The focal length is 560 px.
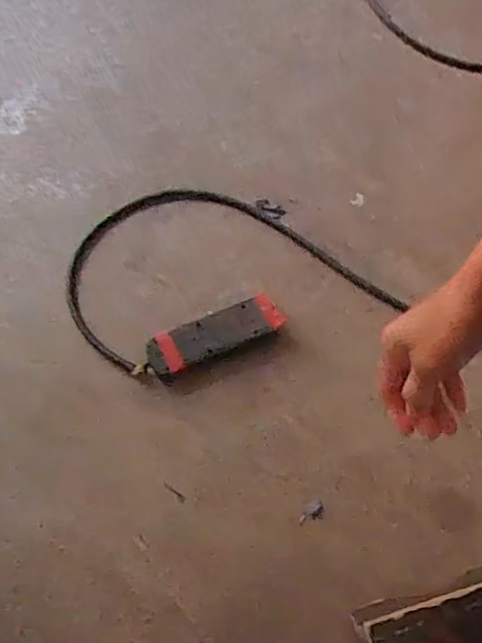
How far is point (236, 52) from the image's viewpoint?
3.281 ft

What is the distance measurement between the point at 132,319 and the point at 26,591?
351 mm

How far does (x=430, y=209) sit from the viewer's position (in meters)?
0.82

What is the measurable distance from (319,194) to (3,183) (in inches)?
18.38

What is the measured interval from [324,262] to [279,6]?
0.48 meters

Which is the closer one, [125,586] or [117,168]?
[125,586]

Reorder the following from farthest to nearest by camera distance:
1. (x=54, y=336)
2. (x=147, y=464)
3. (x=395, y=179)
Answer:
(x=395, y=179) > (x=54, y=336) > (x=147, y=464)

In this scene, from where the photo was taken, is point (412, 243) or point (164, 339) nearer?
point (164, 339)

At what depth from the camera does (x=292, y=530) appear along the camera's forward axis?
26.06 inches

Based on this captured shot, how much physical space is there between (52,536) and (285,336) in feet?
1.24

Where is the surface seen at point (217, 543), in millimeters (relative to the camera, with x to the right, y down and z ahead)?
(-28, 264, 650)

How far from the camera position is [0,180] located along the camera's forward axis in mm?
864

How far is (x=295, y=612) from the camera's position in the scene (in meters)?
0.63

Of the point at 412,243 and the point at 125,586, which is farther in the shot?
the point at 412,243

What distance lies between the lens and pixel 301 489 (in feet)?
2.25

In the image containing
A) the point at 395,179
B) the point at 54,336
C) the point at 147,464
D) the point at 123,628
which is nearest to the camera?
the point at 123,628

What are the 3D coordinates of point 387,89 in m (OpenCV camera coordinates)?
(0.232, -0.363, 0.909)

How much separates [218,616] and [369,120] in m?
0.74

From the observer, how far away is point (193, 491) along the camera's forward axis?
0.68 meters

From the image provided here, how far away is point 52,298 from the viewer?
77.2 centimetres

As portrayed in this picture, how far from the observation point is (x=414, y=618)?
0.44 meters

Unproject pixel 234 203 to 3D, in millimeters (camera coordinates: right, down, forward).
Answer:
(-9, -173, 848)

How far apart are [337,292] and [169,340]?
0.24 metres
